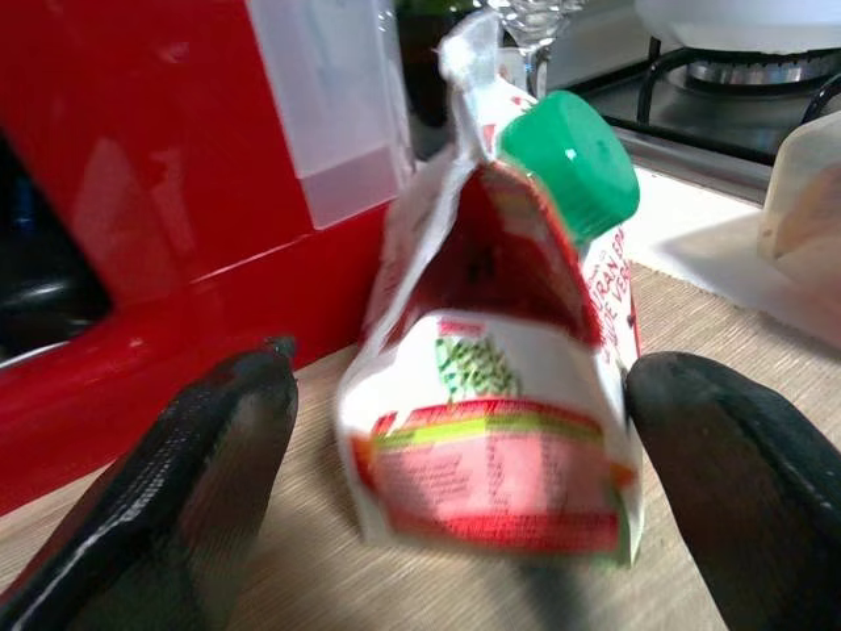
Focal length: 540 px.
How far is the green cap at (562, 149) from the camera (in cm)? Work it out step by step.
Actual span ≈ 2.9 cm
Endpoints: (530, 111), (622, 221)
Span in pixels = √((622 − 530)² + (221 − 111)²) = 143 px
Depth = focal length × actual span ÷ span in pixels = 540 × 2.9 ÷ 143 = 11.0 cm
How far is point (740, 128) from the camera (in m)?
0.316
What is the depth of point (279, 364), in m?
0.092
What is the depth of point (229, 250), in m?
0.143
